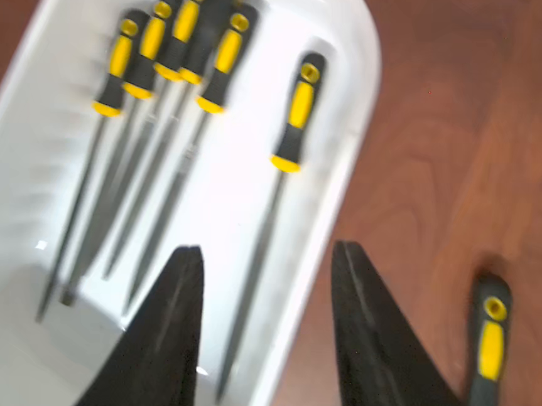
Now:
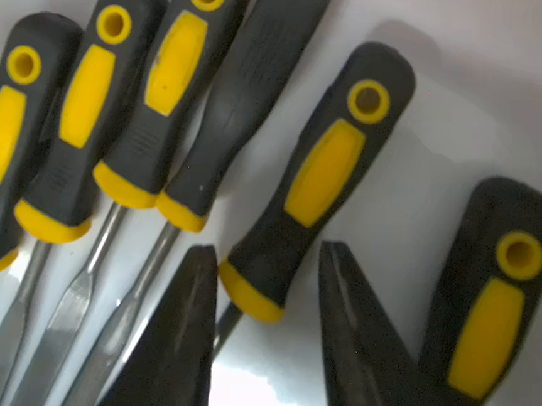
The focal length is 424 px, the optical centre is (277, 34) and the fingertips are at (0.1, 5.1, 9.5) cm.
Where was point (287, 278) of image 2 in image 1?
[222, 95]
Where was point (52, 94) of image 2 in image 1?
[137, 38]
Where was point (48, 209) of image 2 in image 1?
[137, 84]
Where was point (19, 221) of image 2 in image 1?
[126, 90]
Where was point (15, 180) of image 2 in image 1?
[124, 74]
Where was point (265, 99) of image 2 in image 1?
[221, 30]
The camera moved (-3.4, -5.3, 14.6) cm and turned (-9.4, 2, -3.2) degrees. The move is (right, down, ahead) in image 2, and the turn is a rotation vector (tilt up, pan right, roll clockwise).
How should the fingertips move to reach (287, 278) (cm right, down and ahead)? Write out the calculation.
Same point in image 1: (222, 95)
Lens distortion: small
With the camera's turn undone = (222, 95) rotated by (9.4, -2, 3.2) degrees = (206, 22)
Shift in y = 22 - 278 = -256 px
Pixels from centre = 22 - 34 = -12 px
Depth = (focal length · move down - pixels from centre · move ahead) / shift = (424 · (-5.3) - (-12) · 14.6) / (-256) = (-2247.2 - (-175.2)) / (-256) = -2072 / (-256) = 8.1 cm
Right of the camera ≈ 0.2 cm
Down from the camera ≈ 4.4 cm
From the fingertips = (right, down, depth) - fingertips = (0.2, 4.4, 8.1) - (0.1, 5.1, 9.5) = (0.1, -0.7, -1.4) cm
Between the fingers? maybe
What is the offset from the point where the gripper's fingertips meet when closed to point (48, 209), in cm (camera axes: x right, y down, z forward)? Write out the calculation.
Same point in image 1: (137, 84)
Lens distortion: small
With the camera's turn undone = (137, 84) rotated by (9.4, -2, 3.2) degrees = (120, 6)
Shift in y = 6 - 209 = -203 px
Pixels from centre = 6 - 34 = -28 px
Depth = (focal length · move down - pixels from centre · move ahead) / shift = (424 · (-5.3) - (-28) · 14.6) / (-203) = (-2247.2 - (-408.8)) / (-203) = -1838.4 / (-203) = 9.1 cm
Right of the camera ≈ -4.9 cm
Down from the camera ≈ 3.5 cm
From the fingertips = (right, down, depth) - fingertips = (-4.9, 3.5, 9.1) - (0.1, 5.1, 9.5) = (-5.0, -1.6, -0.4) cm
Between the fingers? maybe
